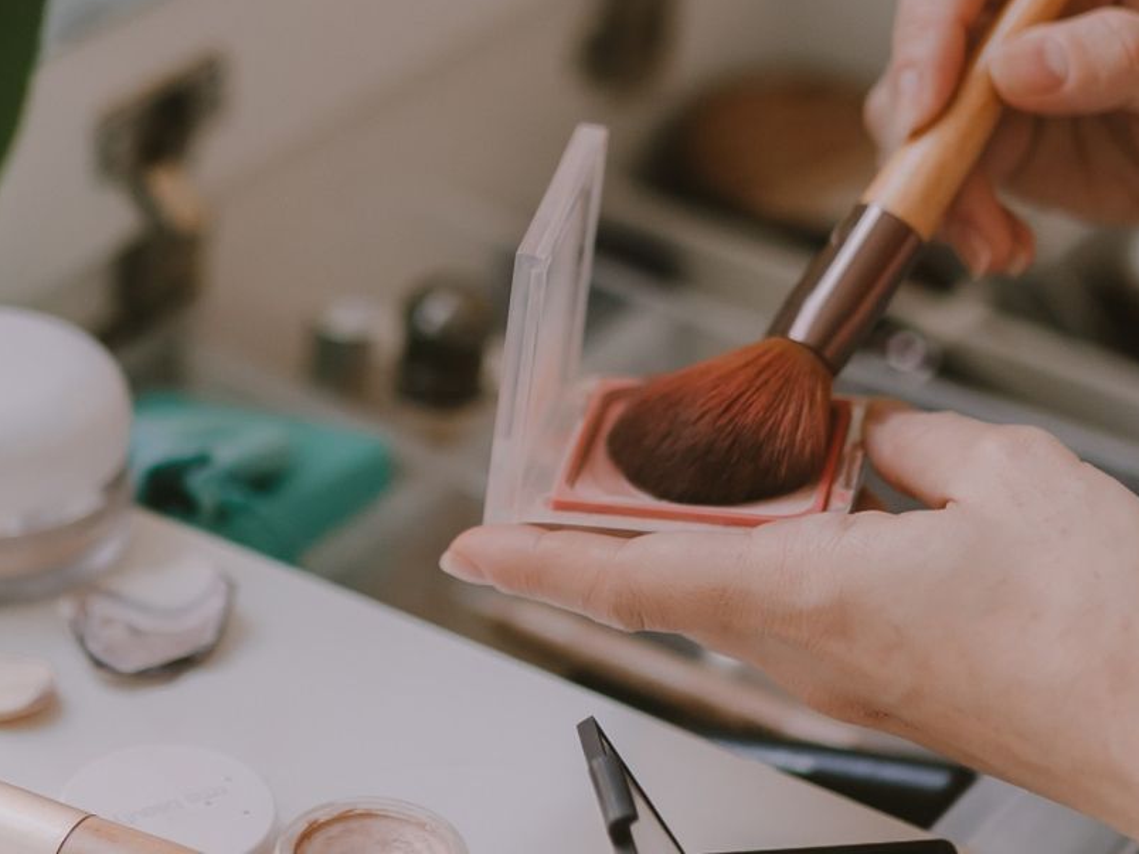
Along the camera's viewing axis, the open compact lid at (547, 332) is 58 centimeters out.
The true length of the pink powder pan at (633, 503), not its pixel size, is 6 centimeters.
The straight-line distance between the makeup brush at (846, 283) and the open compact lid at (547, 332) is 7 centimeters.
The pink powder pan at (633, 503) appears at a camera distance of 57 centimeters.
